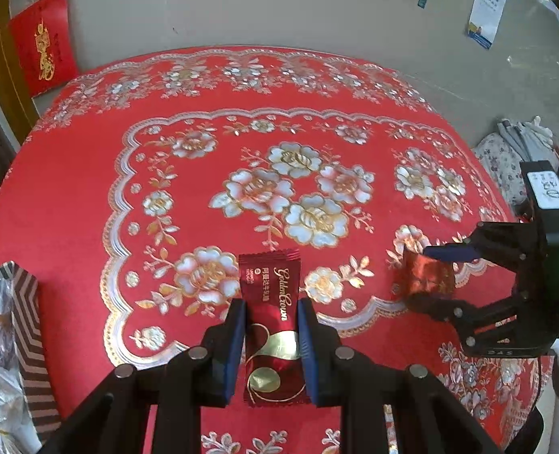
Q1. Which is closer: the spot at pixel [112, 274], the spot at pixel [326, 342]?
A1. The spot at pixel [326, 342]

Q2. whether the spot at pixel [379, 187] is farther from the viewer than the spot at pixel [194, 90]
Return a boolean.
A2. False

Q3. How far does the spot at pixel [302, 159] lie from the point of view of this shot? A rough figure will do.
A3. 10 in

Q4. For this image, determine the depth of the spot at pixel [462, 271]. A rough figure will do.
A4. 9 in

